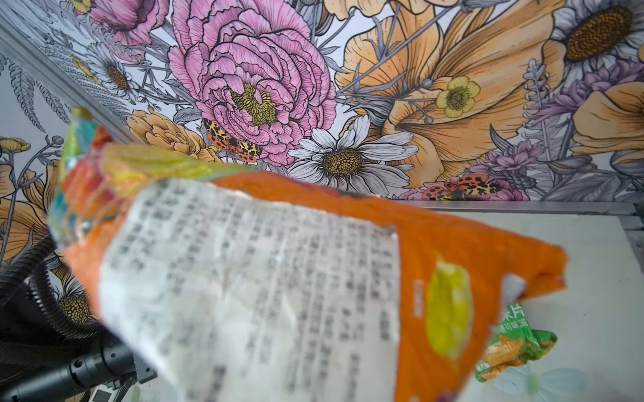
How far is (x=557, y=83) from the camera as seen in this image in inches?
12.30

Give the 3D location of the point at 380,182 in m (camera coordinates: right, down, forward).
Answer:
(0.164, -0.072, 0.568)

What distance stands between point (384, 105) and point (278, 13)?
0.215 metres

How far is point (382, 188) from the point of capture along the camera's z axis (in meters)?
0.581

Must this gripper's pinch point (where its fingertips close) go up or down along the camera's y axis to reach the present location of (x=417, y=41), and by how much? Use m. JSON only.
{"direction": "up", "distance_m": 0.277}

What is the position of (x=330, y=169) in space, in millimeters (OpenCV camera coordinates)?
(38, -105, 575)

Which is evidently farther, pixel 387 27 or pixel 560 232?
pixel 560 232

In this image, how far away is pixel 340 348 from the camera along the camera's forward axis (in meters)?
0.051

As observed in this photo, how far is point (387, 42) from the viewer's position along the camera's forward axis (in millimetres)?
328

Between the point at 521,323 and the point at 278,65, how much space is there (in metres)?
0.538

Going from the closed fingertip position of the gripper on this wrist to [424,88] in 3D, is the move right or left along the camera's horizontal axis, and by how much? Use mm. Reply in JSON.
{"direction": "right", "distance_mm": 177}

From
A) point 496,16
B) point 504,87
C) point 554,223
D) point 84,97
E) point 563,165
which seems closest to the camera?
point 496,16

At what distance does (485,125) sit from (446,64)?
0.430ft

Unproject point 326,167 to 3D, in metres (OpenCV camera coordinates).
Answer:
(0.027, -0.108, 0.573)

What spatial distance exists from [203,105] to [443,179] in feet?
1.865

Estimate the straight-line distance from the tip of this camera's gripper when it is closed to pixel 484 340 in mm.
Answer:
61

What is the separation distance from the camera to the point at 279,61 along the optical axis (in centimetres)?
39.1

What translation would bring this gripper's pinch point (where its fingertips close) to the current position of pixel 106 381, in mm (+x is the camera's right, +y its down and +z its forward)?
(-198, 99, 118)

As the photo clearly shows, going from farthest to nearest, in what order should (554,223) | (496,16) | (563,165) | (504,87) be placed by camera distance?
(554,223), (563,165), (504,87), (496,16)

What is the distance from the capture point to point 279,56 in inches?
15.15

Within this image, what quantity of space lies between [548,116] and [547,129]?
0.083 ft

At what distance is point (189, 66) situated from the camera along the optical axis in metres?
0.447

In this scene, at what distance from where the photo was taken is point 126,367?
210 mm

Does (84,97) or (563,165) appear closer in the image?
(563,165)

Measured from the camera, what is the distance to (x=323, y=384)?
4.8 centimetres

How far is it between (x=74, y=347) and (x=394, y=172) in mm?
556
